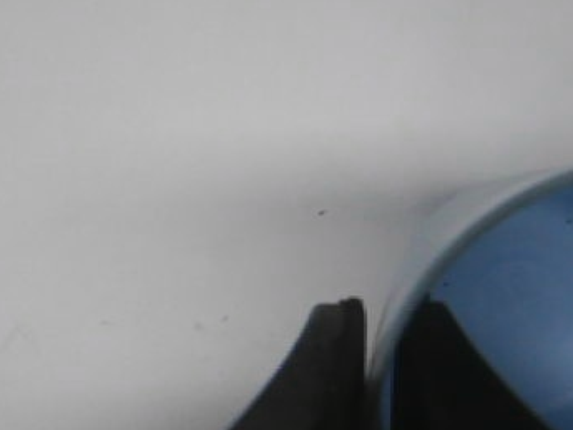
<question>Distance of point (485, 73) from the lens in cm? Use a full sentence.</question>
<answer>The depth of point (485, 73) is 20.5 centimetres.</answer>
<question>What's the z-distance of point (439, 176) from the camera in cm? Use a full sentence.</question>
<answer>Looking through the camera, point (439, 176) is about 20.6 centimetres away.</answer>
<question>Can you tell how far point (42, 254) is from the camera in cm? Use a full sentence.</question>
<answer>The depth of point (42, 254) is 21.3 centimetres.</answer>
<question>Could you estimate how far point (336, 34) is from the camera in cm? Use a full sentence.</question>
<answer>Relative to the camera, point (336, 34) sits at a depth of 20.8 centimetres.</answer>
<question>What distance is point (454, 127) from the camera at in cm? Use a full sentence.</question>
<answer>The photo places point (454, 127) at a depth of 20.6 centimetres.</answer>
<question>Distance, point (454, 127) to point (485, 73) in cm? Use a full sentence.</question>
<answer>Measured point to point, point (454, 127) and point (485, 73) are 1.6 centimetres apart.</answer>
<question>If I'm looking through this camera, how far away is point (522, 286) in cm? Use a full sentence.</question>
<answer>Seen from the camera, point (522, 286) lies at a depth of 18.9 centimetres.</answer>
<question>Please report the distance between the lens and point (216, 251). Use cm. Use a full sentence.</question>
<answer>The distance between the lens and point (216, 251) is 21.0 centimetres.</answer>
